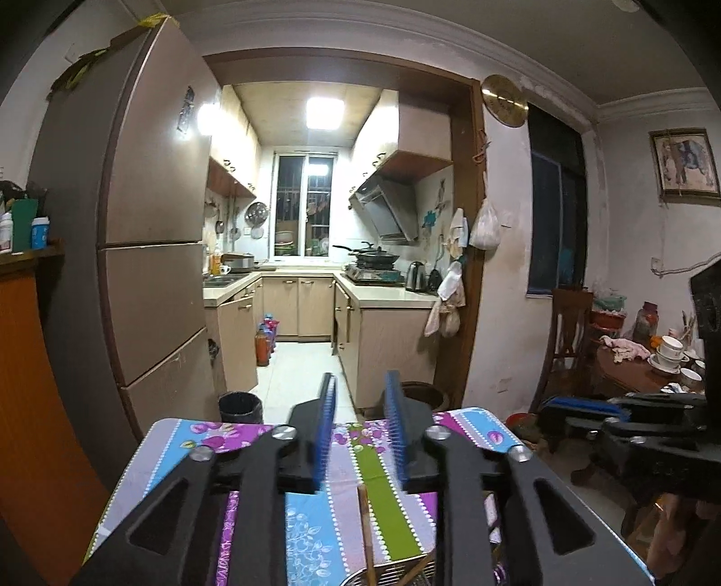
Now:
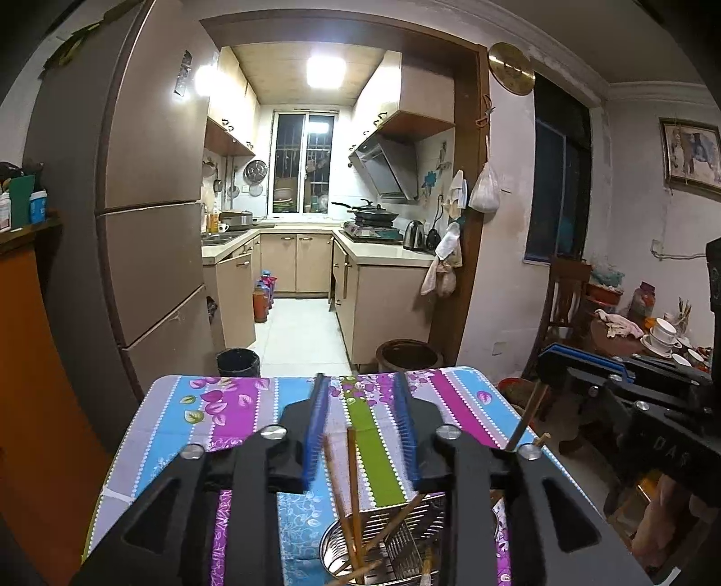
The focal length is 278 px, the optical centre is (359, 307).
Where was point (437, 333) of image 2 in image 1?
[443, 374]
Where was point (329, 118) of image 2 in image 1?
[329, 160]
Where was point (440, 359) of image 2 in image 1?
[447, 400]
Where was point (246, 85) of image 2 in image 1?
[247, 125]
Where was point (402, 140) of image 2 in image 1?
[401, 181]
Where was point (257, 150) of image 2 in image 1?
[258, 192]
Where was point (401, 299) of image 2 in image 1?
[405, 341]
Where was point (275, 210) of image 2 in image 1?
[277, 253]
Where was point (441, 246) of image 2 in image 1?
[443, 286]
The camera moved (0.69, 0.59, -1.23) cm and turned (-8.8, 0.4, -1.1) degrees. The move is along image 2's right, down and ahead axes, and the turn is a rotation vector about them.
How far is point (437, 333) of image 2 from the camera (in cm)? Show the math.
Same point in image 1: (443, 374)
Lens distortion: small
With the camera's turn undone = (443, 374) rotated by (8.8, -0.4, 1.1) degrees = (438, 332)
Parallax in x = 438 - 437 = 1 px, too small to triangulate
Estimated depth ~ 170.5 cm
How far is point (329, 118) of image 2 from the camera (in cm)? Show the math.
Same point in image 1: (329, 160)
Lens distortion: too large to triangulate
Estimated depth ~ 284.2 cm
